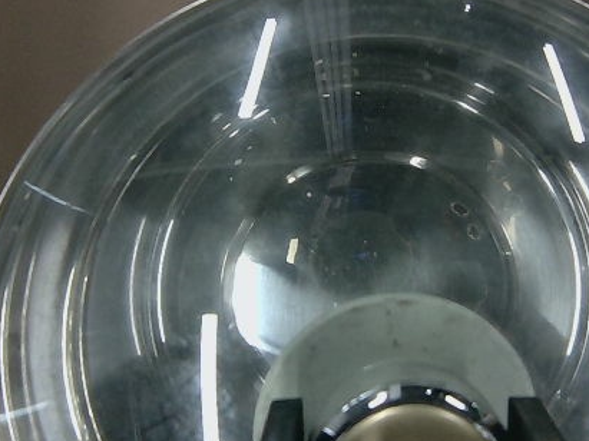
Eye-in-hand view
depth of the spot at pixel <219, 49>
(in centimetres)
Looks like 20.5 cm.
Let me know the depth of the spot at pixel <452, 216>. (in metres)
Its depth is about 0.276 m.
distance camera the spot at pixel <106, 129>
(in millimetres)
Roughly 204 mm from the viewpoint.
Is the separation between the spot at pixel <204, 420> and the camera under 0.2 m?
no
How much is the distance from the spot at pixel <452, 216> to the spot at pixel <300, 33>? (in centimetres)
I get 11.0 cm.
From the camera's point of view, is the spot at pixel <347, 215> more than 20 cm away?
yes
